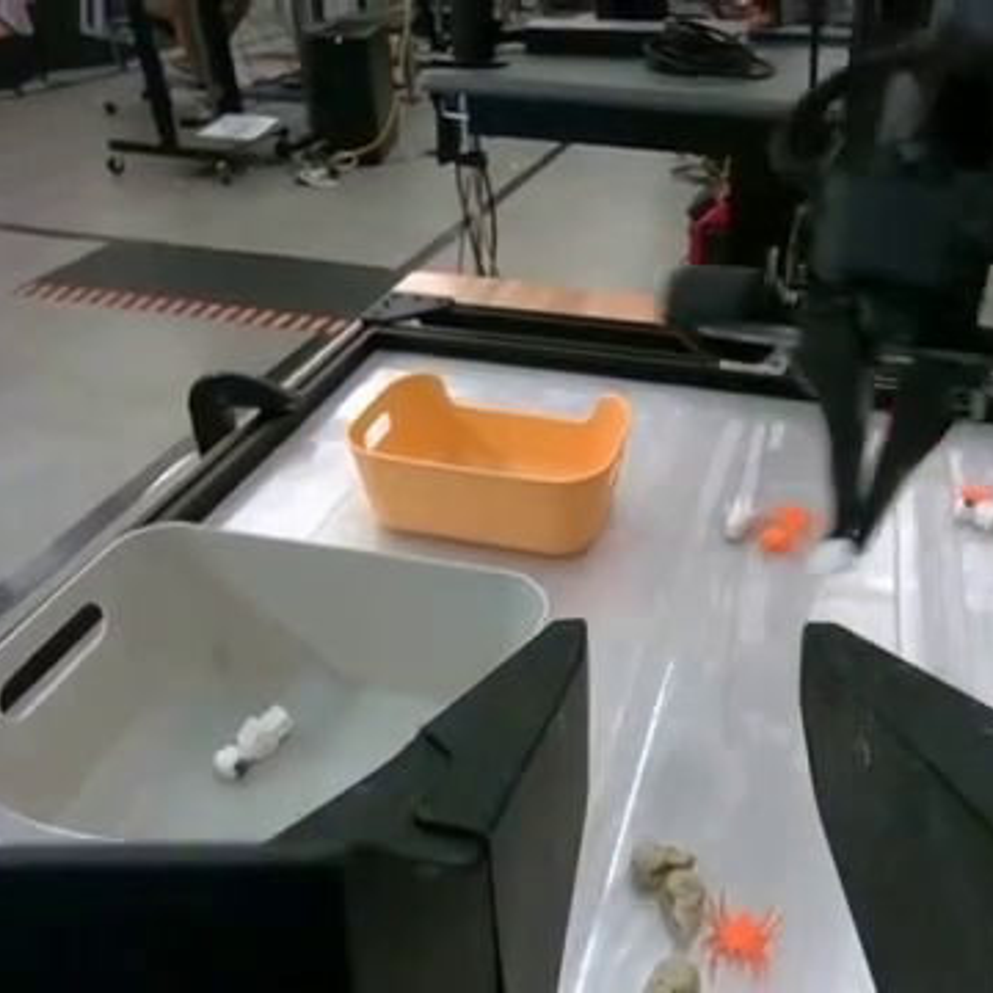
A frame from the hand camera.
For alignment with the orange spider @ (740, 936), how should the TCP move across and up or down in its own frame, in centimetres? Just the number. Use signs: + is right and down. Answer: [3.4, 20.4]
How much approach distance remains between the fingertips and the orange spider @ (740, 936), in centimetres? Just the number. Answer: 15.6
